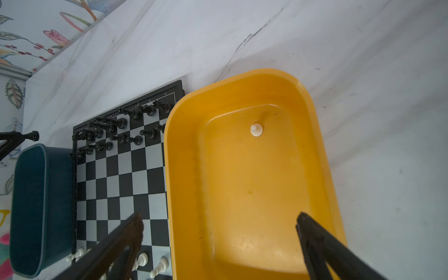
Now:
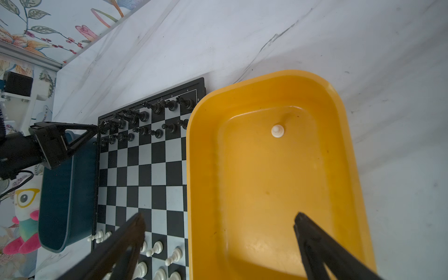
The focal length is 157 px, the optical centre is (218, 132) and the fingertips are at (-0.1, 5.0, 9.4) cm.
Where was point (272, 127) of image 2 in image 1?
[250, 126]
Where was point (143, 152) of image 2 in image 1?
[122, 160]
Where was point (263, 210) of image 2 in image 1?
[247, 210]
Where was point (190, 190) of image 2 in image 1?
[170, 195]
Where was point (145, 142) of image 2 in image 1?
[124, 150]
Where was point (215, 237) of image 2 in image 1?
[200, 242]
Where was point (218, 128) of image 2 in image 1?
[199, 131]
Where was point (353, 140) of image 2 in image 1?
[325, 135]
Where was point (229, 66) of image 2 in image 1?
[207, 67]
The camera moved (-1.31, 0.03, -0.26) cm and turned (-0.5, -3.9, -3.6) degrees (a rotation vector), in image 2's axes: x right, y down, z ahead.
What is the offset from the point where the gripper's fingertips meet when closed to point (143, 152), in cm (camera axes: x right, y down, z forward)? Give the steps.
Match in image 1: (122, 160)
Lens distortion: small
With the camera's turn undone = (122, 160) rotated by (0.5, 3.9, 3.6) degrees = (135, 152)
Disparity in x = 135 - 143 = -8 px, too small to triangulate
Depth ≈ 30.0 cm
Right of the camera ≈ -14.3 cm
Down from the camera ≈ 3.5 cm
Offset = (right, down, depth) - fingertips = (-14.3, 3.5, 30.0) - (-0.1, 5.0, 9.4) = (-14.2, -1.5, 20.6) cm
Between the fingers? no
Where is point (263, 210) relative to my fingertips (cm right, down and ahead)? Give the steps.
Match in image 1: (247, 210)
Lens distortion: small
With the camera's turn undone = (247, 210) rotated by (0.5, 3.9, 3.6) degrees = (253, 211)
Disparity in x = 253 - 263 = -10 px
Pixels from centre = 253 - 218 = 35 px
Depth = (focal length × move right - pixels from centre × move ahead) / disparity = (157 × (-1.31) - 35 × (-0.26)) / (-10) = (-205.67 - (-9.1)) / (-10) = -196.57 / (-10) = 19.7 cm
Right of the camera ≈ 5.8 cm
Down from the camera ≈ 9.2 cm
Offset = (right, down, depth) - fingertips = (5.8, 9.2, 19.7) - (-0.1, 5.0, 9.4) = (5.9, 4.2, 10.3) cm
Between the fingers? no
